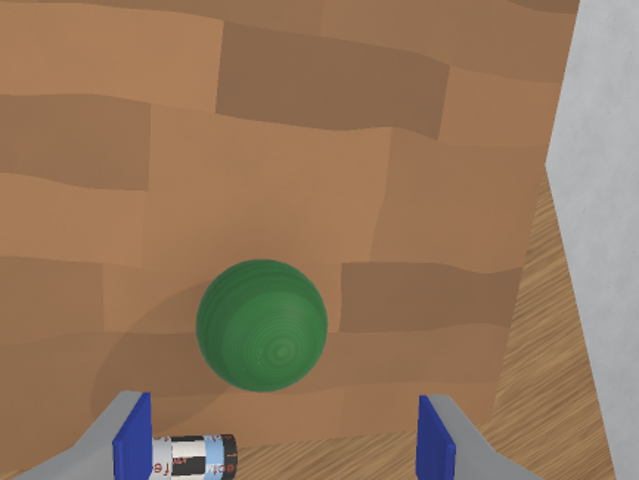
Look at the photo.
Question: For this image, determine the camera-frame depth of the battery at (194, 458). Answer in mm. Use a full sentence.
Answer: Looking through the camera, the battery at (194, 458) is about 241 mm away.

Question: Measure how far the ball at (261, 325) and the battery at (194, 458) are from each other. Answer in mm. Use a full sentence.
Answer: Measured point to point, the ball at (261, 325) and the battery at (194, 458) are 88 mm apart.

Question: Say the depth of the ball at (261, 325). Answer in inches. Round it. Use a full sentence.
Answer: The z-distance from the camera to the ball at (261, 325) is 8 in.

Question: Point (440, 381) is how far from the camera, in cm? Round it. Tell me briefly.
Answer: Point (440, 381) lies at roughly 31 cm from the camera.

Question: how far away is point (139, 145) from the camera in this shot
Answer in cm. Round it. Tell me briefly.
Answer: Point (139, 145) appears at a camera distance of 22 cm.

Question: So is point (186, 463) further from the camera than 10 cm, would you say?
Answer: Yep.

